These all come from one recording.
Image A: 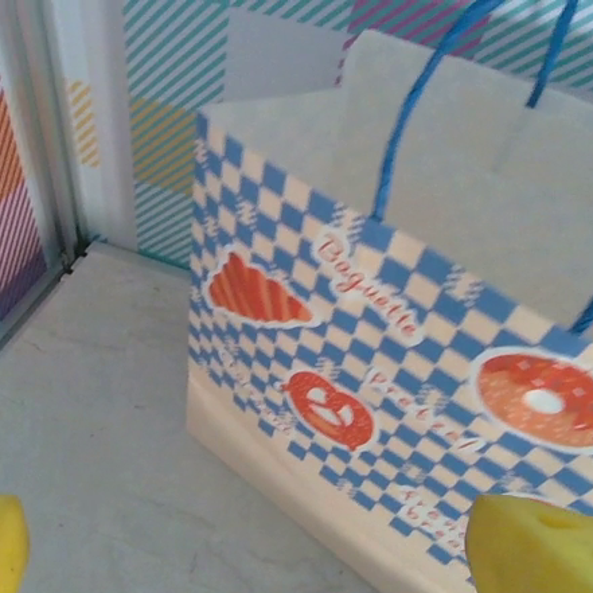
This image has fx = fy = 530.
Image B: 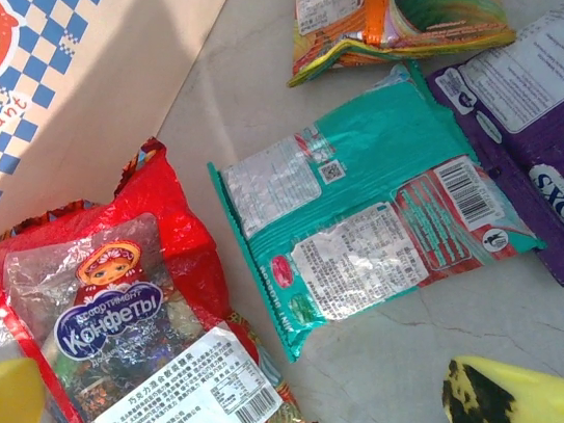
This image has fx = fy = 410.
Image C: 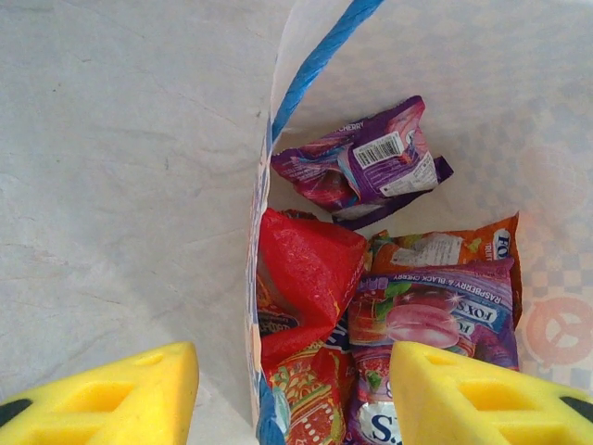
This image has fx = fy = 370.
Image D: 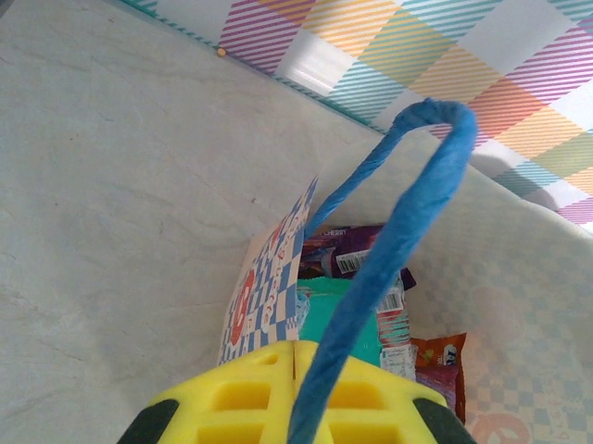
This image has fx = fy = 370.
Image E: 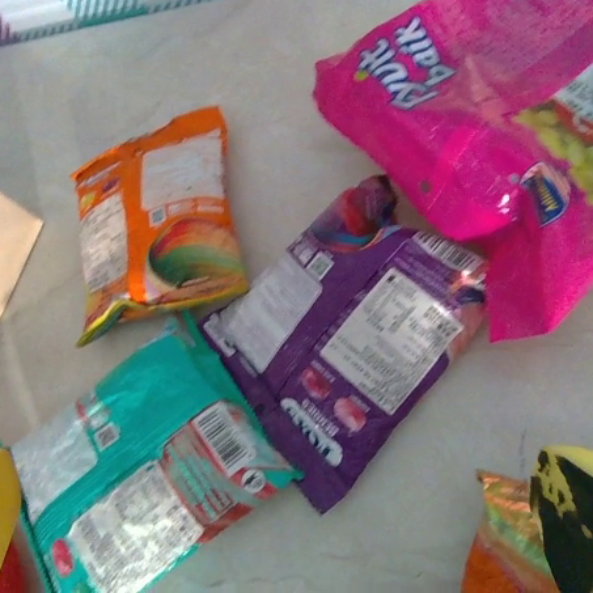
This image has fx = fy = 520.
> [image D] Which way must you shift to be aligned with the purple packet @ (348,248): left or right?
Aligning the TCP with the purple packet @ (348,248) requires a shift to the right.
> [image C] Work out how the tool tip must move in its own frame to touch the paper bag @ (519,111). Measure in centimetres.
In the tool frame, the paper bag @ (519,111) is offset from the fingertips by 15.6 cm right, 3.3 cm up and 18.7 cm forward.
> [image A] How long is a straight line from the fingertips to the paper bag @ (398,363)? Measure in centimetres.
The gap between the jaw tips and the paper bag @ (398,363) is about 14.5 cm.
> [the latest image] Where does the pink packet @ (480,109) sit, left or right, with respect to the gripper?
To bring the tool in line with the pink packet @ (480,109), nudge it right.
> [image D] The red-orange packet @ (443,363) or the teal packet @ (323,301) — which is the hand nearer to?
Of the red-orange packet @ (443,363) and the teal packet @ (323,301), the one closer to the gripper's fingertips is the teal packet.
